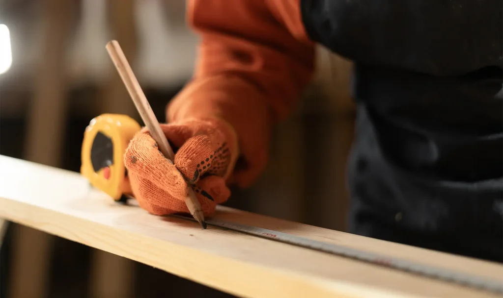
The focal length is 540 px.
(1) Find the depth of the wooden pencil. Give it in centimeters.
Solution: 42.5
(2) Find the depth of the orange knit glove. Give it in centimeters.
Solution: 41.3
(3) Find the depth of the yellow tape measure. Give it in centimeters.
Solution: 48.1
(4) Find the depth of the point at [384, 84]. Give it in centimeters.
Solution: 55.8
(5) Find the depth of the point at [439, 168]. Give it in centimeters.
Solution: 53.5
(6) Find the depth of the point at [396, 195]. Give it in centimeters.
Solution: 56.7
(7) I want to know how far the point at [502, 40] is from the camera. Give it in centimeters.
Solution: 46.7
